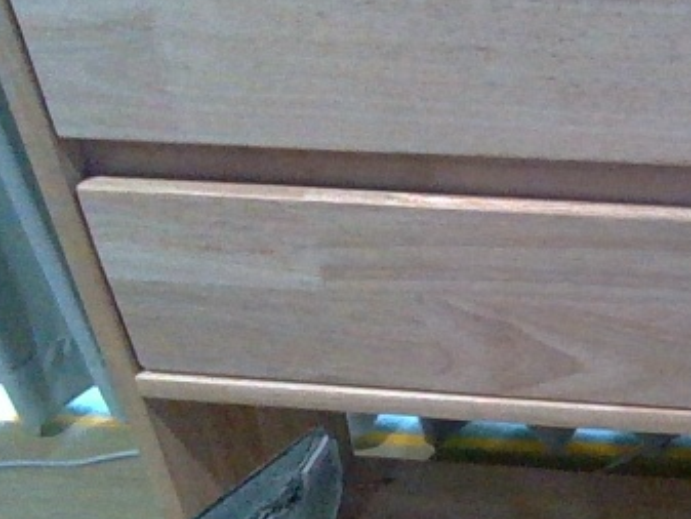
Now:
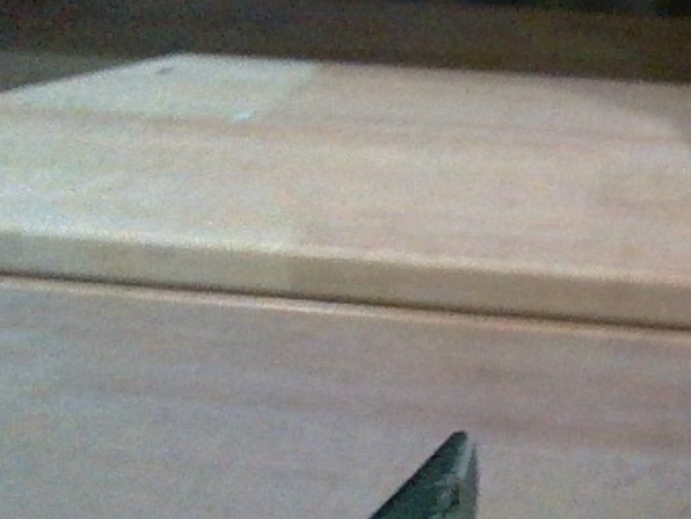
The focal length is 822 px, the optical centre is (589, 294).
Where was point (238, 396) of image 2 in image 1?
out of view
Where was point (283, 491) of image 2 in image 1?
[450, 68]
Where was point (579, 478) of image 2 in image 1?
[676, 33]
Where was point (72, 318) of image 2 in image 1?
out of view
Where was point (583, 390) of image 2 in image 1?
out of view
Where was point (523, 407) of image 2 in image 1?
out of view
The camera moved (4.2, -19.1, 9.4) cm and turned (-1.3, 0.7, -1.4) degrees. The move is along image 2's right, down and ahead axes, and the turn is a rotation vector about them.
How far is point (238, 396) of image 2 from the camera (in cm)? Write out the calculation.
Match in image 1: out of view, so can't triangulate
Depth ≈ 27.3 cm
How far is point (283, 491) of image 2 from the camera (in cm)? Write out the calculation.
Match in image 1: (450, 68)
Lens distortion: small
Corrected for the turn = (450, 68) rotated by (1.3, -0.7, 1.4) degrees = (445, 44)
Shift in y = 44 − 491 = -447 px
Pixels from centre = 44 − 294 = -250 px
Depth = (focal length × move down − pixels from centre × move ahead) ÷ shift = (822 × (-19.1) − (-250) × 9.4) ÷ (-447) = (-15700.2 − (-2350)) ÷ (-447) = -13350.2 ÷ (-447) = 29.9 cm
